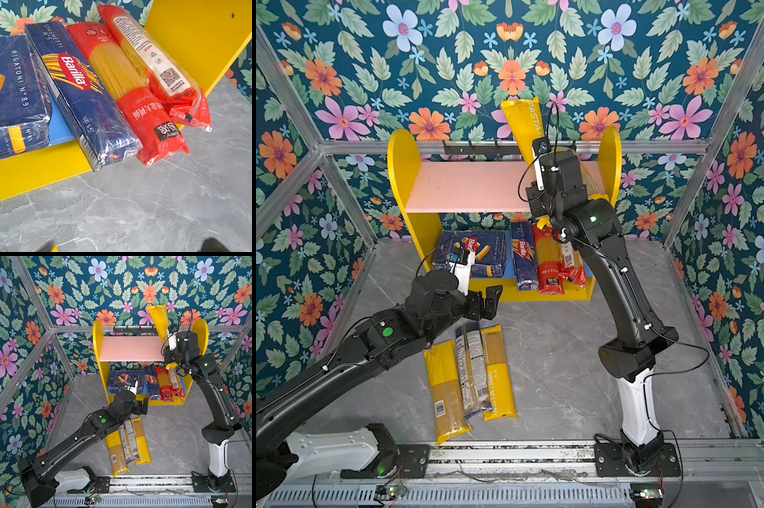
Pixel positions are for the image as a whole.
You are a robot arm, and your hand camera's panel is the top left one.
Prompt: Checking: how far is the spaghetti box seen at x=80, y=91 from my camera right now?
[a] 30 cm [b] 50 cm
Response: a

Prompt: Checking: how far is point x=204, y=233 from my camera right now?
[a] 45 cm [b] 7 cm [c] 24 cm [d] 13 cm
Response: a

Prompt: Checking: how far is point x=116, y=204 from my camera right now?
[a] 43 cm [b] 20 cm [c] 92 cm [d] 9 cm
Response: a

